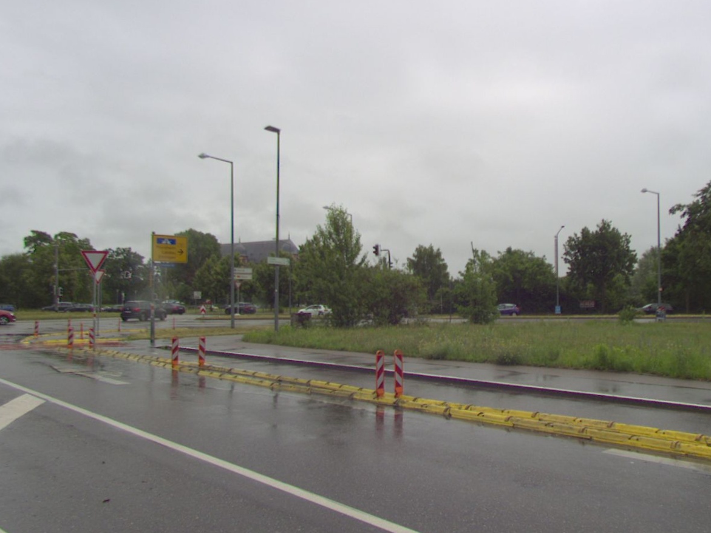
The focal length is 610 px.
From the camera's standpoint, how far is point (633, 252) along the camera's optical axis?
226 feet

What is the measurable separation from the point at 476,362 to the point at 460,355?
2.23 feet

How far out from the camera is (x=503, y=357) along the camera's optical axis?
13406 millimetres

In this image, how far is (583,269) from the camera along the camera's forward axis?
223 ft

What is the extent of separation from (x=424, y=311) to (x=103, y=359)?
53.9 ft

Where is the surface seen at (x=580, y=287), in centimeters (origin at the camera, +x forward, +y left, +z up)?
(7097, -2719, -246)

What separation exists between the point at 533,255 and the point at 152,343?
5537cm

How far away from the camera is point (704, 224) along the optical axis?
42837mm

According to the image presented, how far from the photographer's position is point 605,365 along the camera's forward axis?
1187 centimetres

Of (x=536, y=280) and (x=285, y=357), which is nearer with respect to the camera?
(x=285, y=357)

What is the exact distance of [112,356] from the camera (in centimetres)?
1962

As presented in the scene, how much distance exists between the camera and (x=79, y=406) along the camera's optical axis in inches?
800

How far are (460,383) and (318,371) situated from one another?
176 inches

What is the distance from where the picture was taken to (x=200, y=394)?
15.0 m

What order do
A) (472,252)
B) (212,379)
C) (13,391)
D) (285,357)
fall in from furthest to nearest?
(472,252)
(285,357)
(212,379)
(13,391)

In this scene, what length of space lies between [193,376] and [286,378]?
2095mm

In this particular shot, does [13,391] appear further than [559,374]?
No

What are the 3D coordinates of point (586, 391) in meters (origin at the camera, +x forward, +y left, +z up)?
(9.76, -3.85, -2.03)

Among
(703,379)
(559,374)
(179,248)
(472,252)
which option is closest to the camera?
(703,379)

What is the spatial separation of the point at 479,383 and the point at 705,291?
2910 inches

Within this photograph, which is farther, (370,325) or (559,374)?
(370,325)

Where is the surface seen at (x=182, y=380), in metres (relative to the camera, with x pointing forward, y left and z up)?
(14.37, 3.97, -2.57)

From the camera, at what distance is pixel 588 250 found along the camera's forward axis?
223ft
